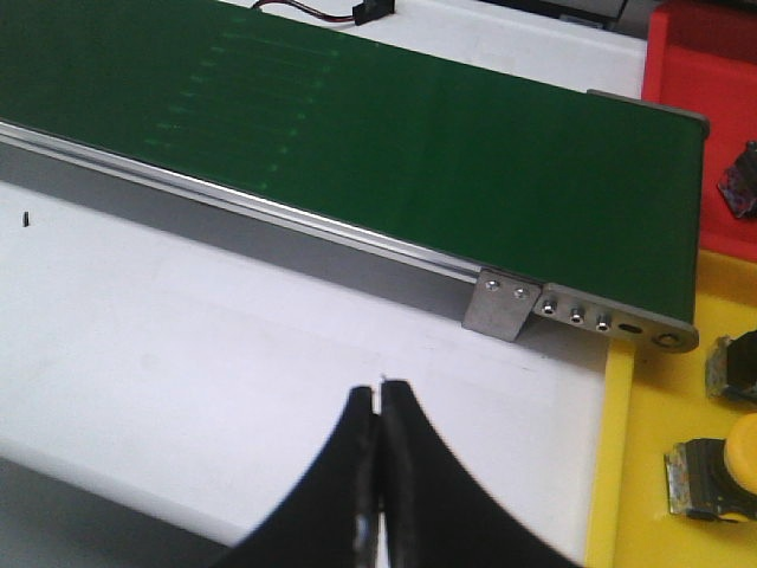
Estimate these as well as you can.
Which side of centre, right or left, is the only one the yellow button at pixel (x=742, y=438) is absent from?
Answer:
Left
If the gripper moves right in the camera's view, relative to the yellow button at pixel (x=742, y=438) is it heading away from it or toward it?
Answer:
Toward it
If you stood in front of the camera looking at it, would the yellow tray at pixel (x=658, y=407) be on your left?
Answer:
Yes
